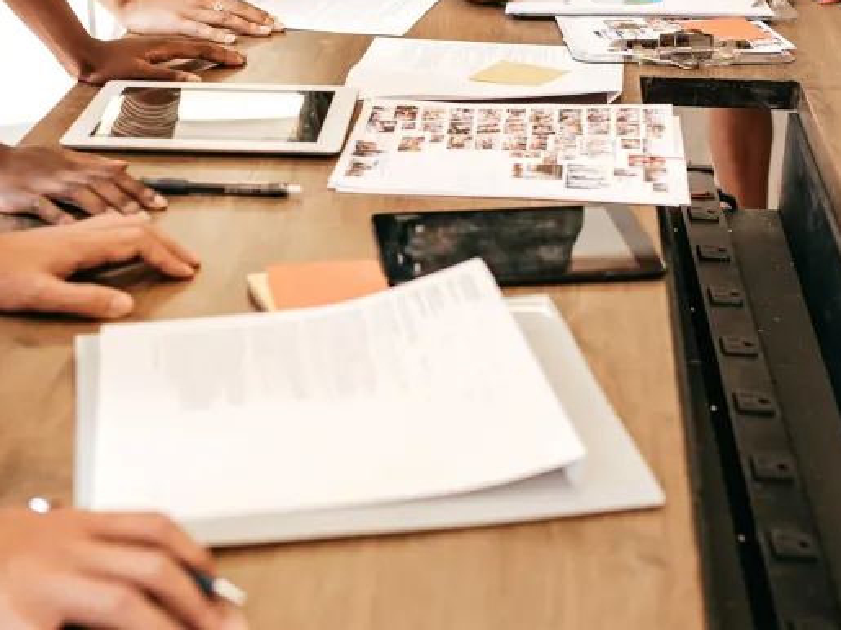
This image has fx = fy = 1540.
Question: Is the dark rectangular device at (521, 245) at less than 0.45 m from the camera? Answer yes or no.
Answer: No

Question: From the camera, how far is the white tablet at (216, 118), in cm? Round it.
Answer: The camera is 130 cm from the white tablet at (216, 118).

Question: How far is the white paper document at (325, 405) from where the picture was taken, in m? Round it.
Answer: It's 0.89 m away.

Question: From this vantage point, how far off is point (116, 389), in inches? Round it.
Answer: That's 36 in.

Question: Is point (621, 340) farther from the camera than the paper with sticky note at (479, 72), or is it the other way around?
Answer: The paper with sticky note at (479, 72) sits farther back.

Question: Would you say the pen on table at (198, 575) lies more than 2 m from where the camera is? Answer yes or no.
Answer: No

